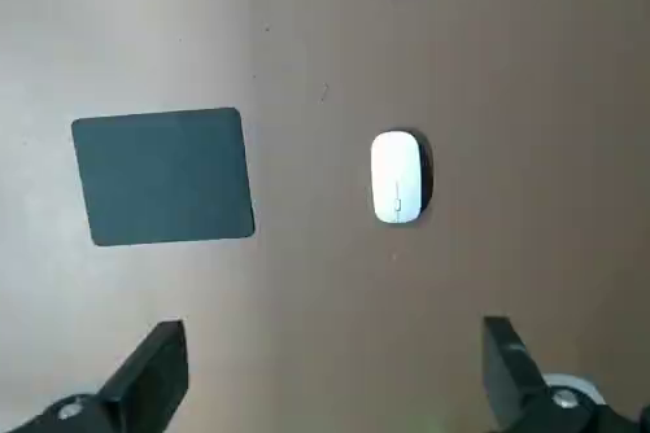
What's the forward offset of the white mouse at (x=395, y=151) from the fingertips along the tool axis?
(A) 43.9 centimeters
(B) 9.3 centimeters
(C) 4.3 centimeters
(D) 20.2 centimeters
A
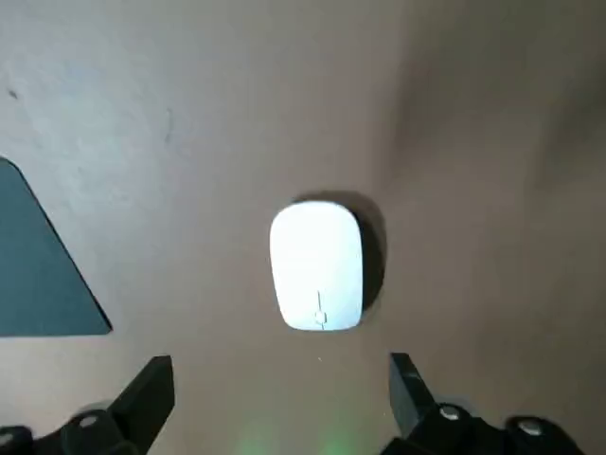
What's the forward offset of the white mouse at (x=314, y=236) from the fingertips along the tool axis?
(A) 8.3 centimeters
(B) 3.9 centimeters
A
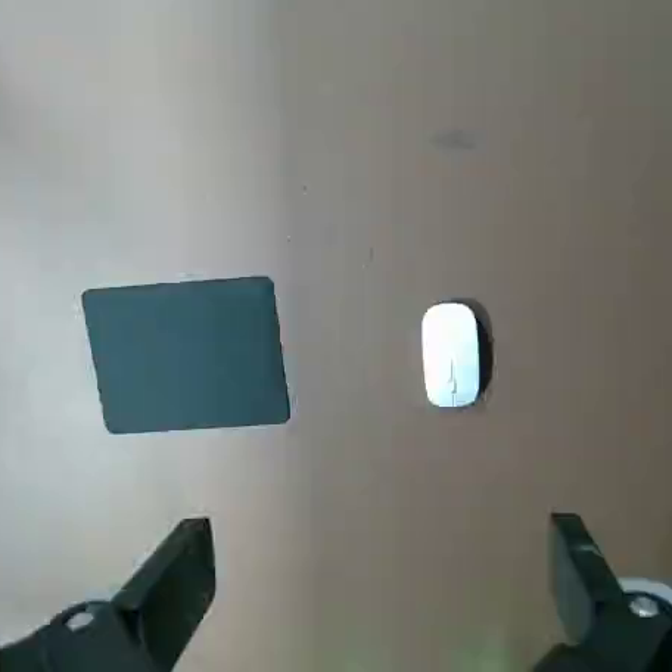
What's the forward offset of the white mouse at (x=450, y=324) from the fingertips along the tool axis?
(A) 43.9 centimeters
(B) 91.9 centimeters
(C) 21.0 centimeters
A
